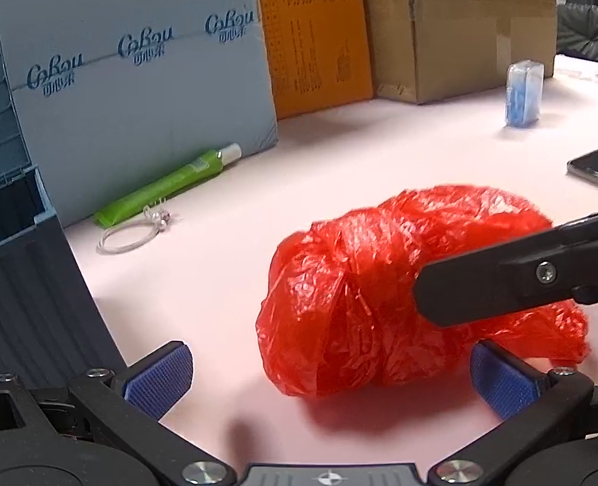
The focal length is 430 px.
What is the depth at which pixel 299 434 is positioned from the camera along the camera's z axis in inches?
6.02

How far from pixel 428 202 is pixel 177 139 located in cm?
30.1

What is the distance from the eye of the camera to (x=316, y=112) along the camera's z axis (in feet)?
1.887

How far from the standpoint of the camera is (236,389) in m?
0.178

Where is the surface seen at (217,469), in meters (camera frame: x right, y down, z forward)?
(-0.014, 0.036, 0.063)

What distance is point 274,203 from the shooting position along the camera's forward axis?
0.335 metres

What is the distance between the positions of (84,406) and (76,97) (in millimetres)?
329

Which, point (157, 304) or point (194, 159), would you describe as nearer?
point (157, 304)

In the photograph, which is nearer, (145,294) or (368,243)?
(368,243)

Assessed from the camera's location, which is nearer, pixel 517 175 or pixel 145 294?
pixel 145 294

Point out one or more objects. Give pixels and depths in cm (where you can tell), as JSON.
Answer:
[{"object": "green tube", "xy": [167, 186], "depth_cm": 37.6}, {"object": "pink table", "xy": [390, 156], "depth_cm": 39.1}, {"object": "small blue container", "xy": [523, 93], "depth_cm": 40.7}, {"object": "pale blue panel", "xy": [118, 47], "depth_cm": 33.0}, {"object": "thin wire ring", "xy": [129, 235]}, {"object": "orange board", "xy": [312, 11], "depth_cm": 52.0}]

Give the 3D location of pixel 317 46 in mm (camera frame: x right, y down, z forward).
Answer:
(22, -264, 544)

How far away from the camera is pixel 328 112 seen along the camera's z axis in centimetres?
56.6

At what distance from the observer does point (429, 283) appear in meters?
0.112

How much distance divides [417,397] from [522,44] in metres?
0.689

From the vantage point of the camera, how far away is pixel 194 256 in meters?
0.282

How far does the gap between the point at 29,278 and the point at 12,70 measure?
0.260 m

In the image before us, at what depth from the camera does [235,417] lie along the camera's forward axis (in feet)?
0.538
